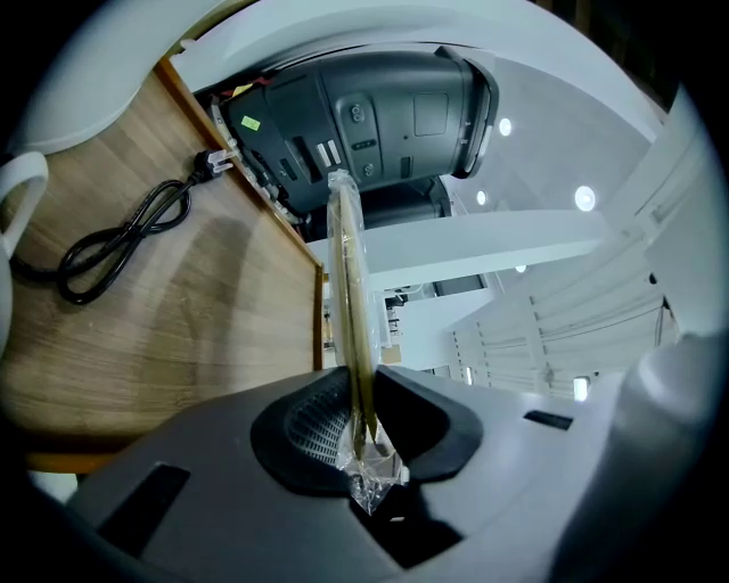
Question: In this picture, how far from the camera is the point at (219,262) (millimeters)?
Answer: 148 millimeters

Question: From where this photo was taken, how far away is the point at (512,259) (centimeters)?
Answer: 68.4 centimeters

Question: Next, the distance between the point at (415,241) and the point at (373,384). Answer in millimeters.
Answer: 702 millimeters

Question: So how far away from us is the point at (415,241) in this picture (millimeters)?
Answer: 712 millimeters

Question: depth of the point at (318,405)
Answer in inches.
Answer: 2.8 inches

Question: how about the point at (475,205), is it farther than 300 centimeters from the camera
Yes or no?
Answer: Yes

